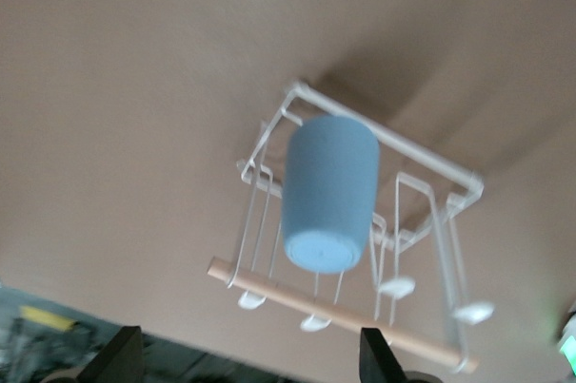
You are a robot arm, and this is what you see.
<question>In the end effector's frame, what is the left/right and up/down move toward the small light-blue tapered plastic cup?
A: left: 46 mm; down: 69 mm
B: right: 46 mm; down: 69 mm
C: left: 46 mm; up: 69 mm
D: right: 46 mm; up: 69 mm</question>
<answer>D</answer>
<question>Would the small light-blue tapered plastic cup remain out ahead of the end effector after it moves 100 mm forward?
A: No
B: Yes</question>
<answer>A</answer>
